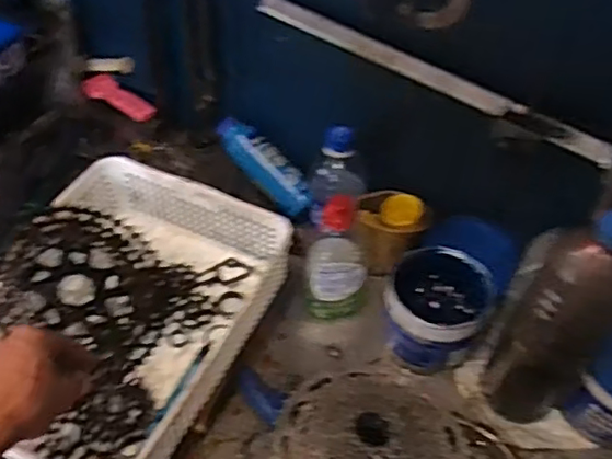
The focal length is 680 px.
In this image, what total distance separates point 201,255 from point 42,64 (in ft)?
1.250

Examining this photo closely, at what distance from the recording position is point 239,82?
864 millimetres

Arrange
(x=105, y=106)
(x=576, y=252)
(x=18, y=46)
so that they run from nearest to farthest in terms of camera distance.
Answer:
1. (x=576, y=252)
2. (x=18, y=46)
3. (x=105, y=106)

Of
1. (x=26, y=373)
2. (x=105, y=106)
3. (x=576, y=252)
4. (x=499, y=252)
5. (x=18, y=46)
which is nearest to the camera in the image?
(x=26, y=373)

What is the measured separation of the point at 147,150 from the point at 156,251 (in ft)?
0.757

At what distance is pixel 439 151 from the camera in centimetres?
78.2

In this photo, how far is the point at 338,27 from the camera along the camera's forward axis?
0.690 meters

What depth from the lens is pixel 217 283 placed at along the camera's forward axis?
2.437 ft

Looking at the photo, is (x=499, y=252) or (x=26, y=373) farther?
(x=499, y=252)

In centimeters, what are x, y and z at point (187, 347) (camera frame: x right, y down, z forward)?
(-12.2, 12.2, 68.8)

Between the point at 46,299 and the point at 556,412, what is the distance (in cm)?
52.7

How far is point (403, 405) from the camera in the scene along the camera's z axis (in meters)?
0.639

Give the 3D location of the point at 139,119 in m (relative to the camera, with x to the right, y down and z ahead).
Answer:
(-0.235, -0.154, 0.954)

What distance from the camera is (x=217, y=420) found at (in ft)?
2.172

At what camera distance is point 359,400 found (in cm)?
64.3

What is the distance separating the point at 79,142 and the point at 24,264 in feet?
1.057

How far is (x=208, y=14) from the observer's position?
2.660ft

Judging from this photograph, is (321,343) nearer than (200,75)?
Yes

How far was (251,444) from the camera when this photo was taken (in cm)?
64.8

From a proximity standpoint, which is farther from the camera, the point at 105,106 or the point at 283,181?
the point at 105,106

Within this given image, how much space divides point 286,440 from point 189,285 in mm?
206

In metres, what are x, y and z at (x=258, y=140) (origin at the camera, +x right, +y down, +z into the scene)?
(-0.059, -0.110, 0.849)

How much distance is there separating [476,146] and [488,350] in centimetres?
21.8
